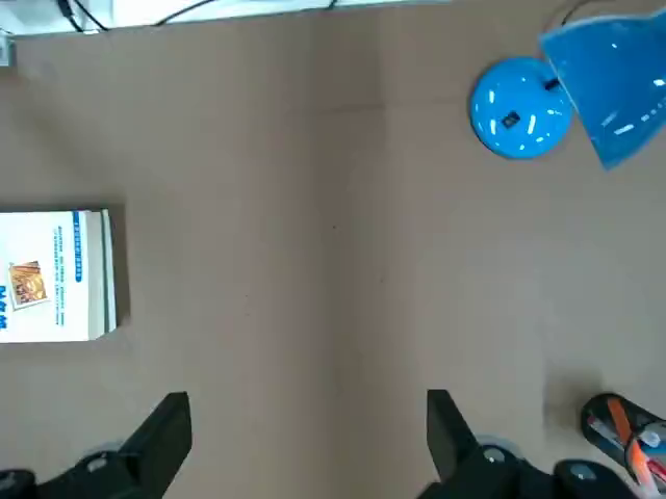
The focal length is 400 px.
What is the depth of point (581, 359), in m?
0.578
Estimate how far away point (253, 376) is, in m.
0.573
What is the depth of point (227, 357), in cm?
57.2
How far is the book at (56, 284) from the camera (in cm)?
51.2
